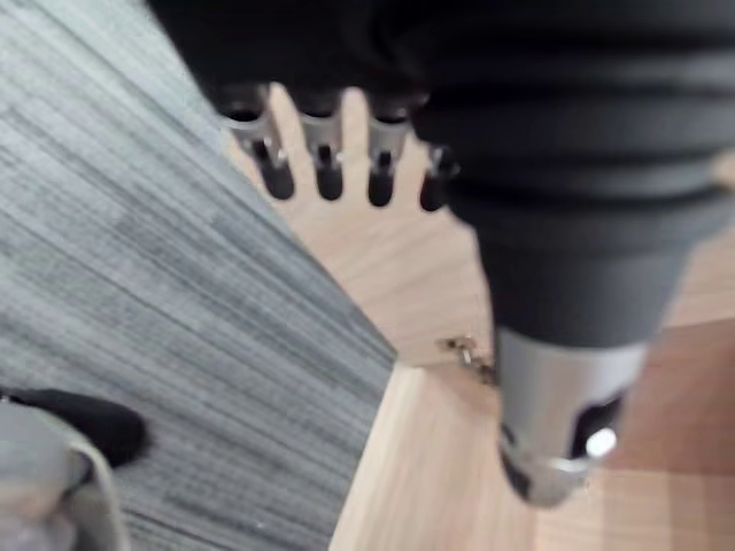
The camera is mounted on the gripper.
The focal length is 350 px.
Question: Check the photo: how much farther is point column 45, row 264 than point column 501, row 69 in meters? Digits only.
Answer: 0.311

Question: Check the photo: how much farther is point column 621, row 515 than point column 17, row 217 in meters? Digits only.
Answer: 0.157

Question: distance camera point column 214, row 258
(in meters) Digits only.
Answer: 0.455

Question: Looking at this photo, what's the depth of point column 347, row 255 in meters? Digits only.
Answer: 0.445

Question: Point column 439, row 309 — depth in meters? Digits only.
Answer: 0.422

